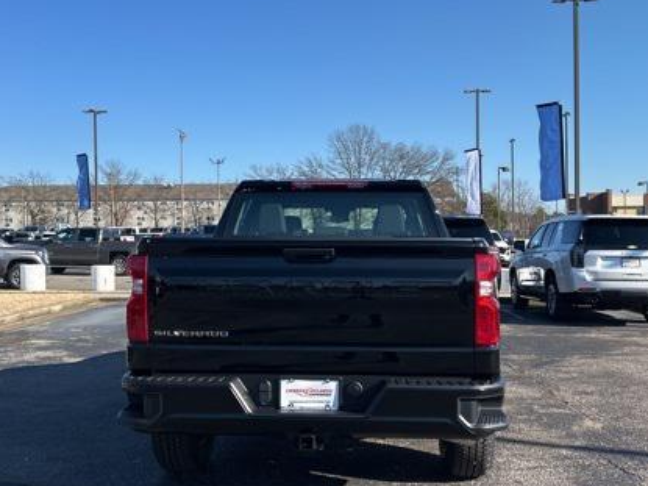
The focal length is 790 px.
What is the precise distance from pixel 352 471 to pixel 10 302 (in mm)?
12319

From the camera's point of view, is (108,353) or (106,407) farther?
(108,353)

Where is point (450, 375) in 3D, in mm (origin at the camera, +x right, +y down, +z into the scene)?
(650, 683, 4043)

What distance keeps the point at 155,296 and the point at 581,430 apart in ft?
12.4

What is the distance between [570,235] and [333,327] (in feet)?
32.6

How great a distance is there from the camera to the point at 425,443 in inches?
229

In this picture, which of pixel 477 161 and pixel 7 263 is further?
pixel 477 161

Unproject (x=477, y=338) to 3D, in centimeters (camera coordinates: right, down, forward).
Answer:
(78, 49, 401)

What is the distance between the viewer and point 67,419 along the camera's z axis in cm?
658

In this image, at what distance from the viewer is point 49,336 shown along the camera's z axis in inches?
462

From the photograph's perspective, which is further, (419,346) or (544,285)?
(544,285)

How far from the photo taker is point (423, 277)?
399cm

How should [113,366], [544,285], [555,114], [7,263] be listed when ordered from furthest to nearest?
[555,114]
[7,263]
[544,285]
[113,366]

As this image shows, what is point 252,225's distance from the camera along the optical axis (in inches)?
224

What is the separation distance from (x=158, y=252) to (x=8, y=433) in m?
2.98

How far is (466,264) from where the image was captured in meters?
4.01

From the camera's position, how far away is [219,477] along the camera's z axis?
5.06m

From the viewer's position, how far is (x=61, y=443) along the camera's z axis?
586 cm

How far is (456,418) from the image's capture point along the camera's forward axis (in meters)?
3.97

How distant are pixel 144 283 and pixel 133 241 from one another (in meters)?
24.6

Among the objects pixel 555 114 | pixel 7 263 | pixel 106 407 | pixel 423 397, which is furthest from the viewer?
pixel 555 114

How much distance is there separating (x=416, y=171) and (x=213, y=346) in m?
53.4

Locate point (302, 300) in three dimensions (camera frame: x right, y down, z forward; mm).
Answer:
(-112, 298, 4048)
